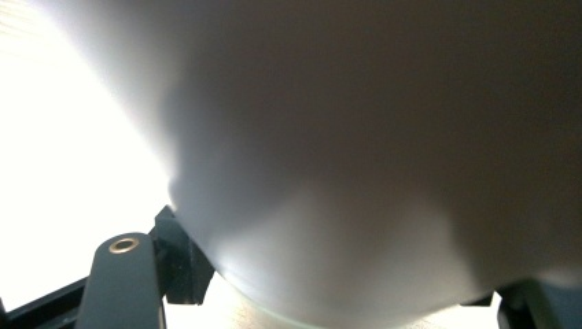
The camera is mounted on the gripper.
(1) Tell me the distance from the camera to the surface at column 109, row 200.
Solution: 19.7 centimetres
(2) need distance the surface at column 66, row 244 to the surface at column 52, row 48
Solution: 21.5 centimetres
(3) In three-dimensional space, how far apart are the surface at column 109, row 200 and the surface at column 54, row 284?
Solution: 5.4 centimetres
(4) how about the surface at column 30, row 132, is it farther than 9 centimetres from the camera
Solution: yes
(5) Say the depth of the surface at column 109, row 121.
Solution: 23.7 centimetres
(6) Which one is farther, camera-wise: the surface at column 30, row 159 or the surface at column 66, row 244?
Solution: the surface at column 30, row 159
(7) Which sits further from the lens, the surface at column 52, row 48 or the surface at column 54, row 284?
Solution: the surface at column 52, row 48
